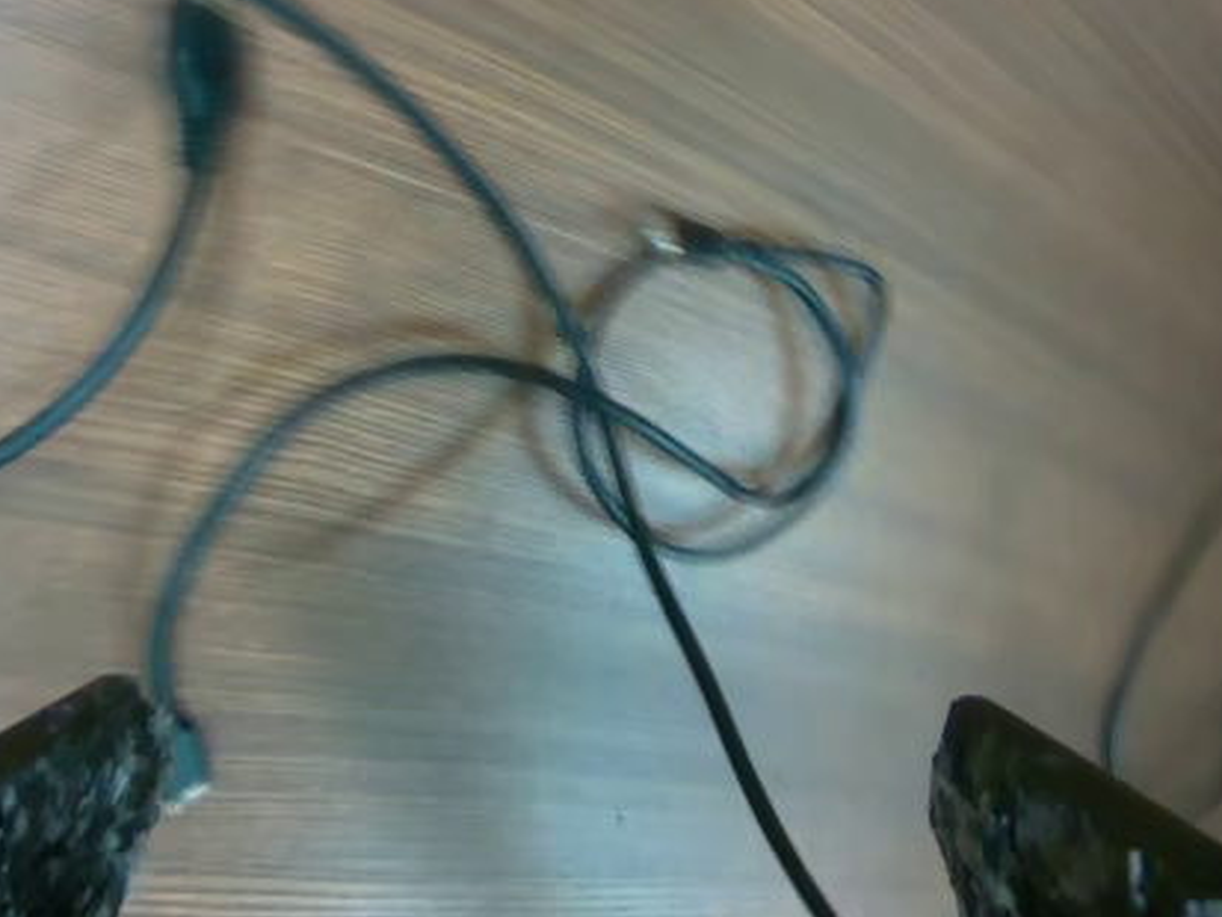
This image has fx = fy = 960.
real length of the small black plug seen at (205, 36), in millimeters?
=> 43
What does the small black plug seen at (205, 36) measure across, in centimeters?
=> 1.9
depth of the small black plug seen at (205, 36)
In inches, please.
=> 9.8
